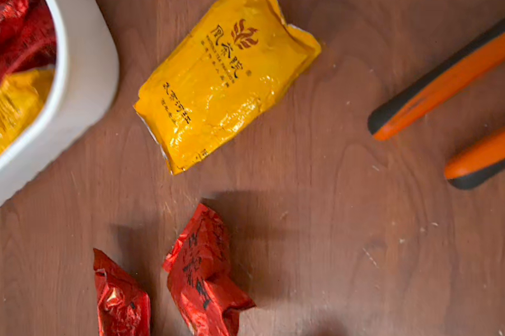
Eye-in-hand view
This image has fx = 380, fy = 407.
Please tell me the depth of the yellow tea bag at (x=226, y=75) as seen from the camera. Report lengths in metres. about 0.198 m
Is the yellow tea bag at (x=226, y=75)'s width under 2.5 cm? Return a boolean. false
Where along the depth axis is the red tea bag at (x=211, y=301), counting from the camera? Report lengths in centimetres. about 18.5 cm
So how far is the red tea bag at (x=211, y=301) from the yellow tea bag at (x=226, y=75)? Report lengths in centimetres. about 10.7 cm
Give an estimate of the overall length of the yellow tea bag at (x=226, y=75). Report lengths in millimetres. about 99 mm
